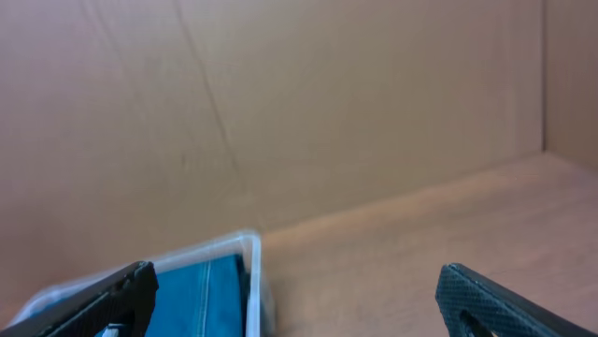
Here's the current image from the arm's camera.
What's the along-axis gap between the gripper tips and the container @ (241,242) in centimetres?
31.7 cm
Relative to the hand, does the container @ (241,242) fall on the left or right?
left
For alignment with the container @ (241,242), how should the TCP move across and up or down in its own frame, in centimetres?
left: 8.9 cm / down: 23.8 cm
